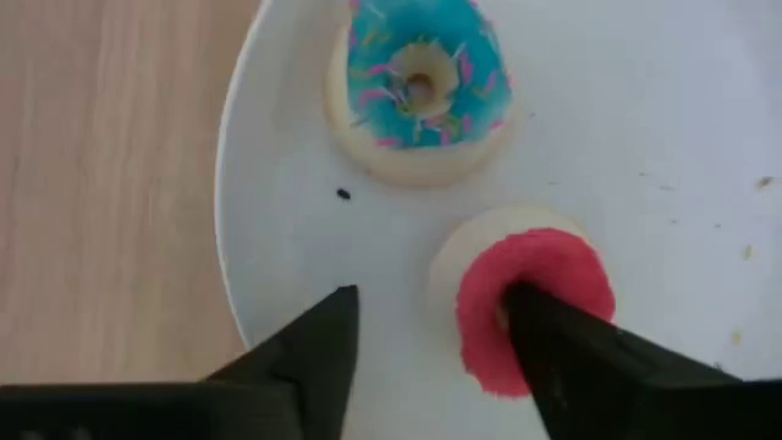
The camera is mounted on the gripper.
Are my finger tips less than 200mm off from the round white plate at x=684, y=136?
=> yep
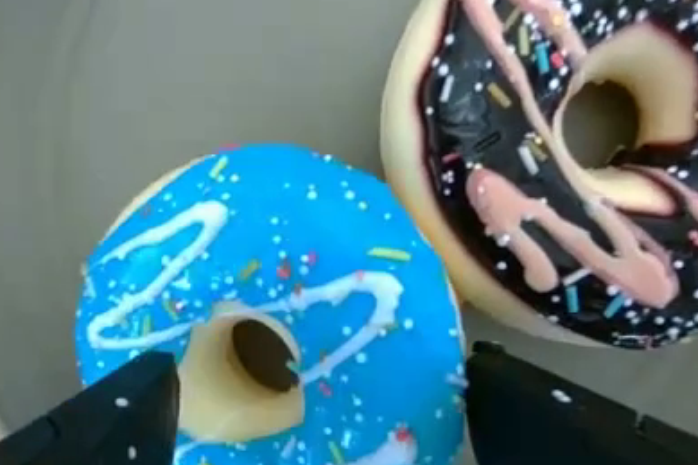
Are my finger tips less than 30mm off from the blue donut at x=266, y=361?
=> yep
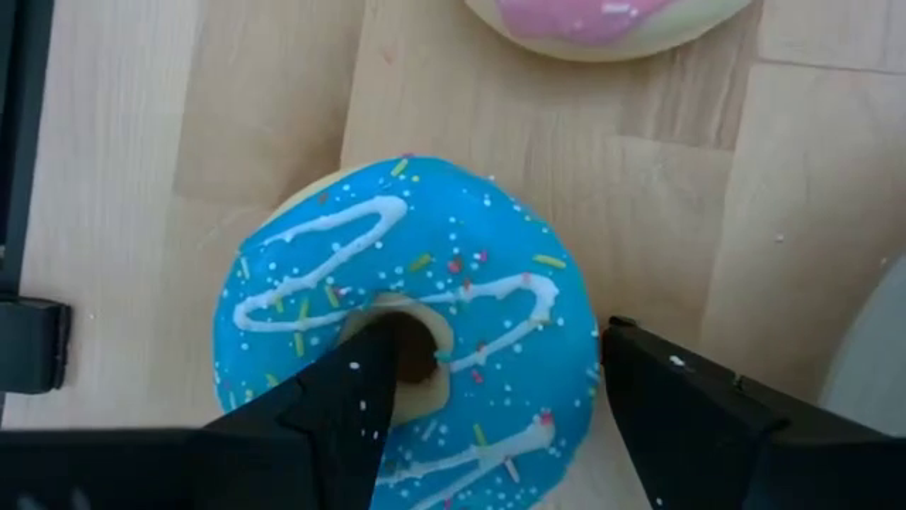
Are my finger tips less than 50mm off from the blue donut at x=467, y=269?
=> yep
